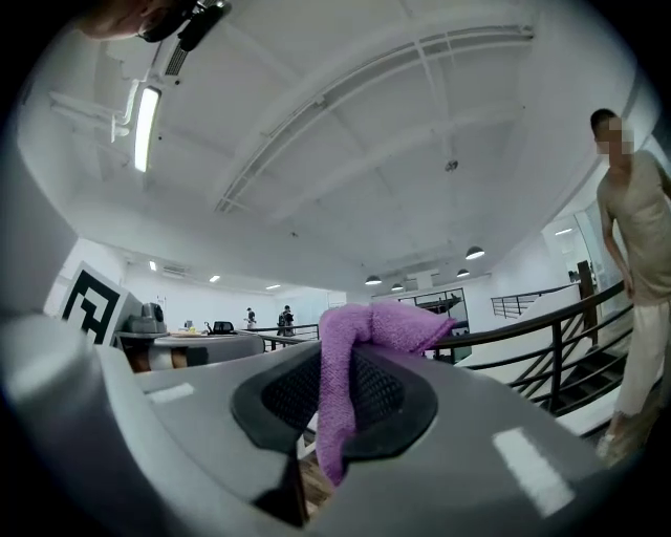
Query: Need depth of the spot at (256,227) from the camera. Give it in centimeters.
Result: 342.7 centimeters.
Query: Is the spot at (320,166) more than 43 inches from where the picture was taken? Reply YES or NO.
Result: YES.
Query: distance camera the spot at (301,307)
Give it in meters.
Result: 7.264 meters.
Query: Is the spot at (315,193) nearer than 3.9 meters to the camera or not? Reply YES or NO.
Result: YES.
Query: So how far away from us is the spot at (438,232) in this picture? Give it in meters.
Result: 4.622 meters.
